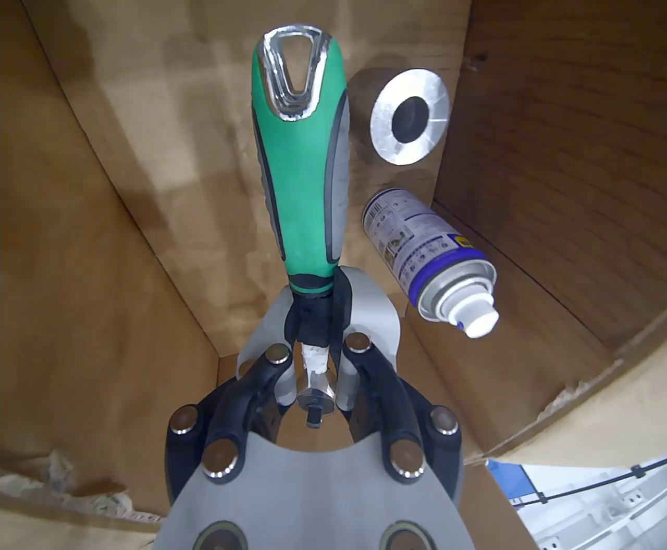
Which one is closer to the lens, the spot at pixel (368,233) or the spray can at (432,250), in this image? spray can at (432,250)
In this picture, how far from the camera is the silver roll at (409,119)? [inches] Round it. 5
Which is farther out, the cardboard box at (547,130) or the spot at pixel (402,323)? spot at pixel (402,323)
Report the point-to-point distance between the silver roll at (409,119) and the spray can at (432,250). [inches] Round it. 3
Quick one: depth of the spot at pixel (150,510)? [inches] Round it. 5
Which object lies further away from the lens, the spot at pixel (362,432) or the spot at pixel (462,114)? spot at pixel (462,114)
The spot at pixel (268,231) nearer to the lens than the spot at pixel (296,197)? no
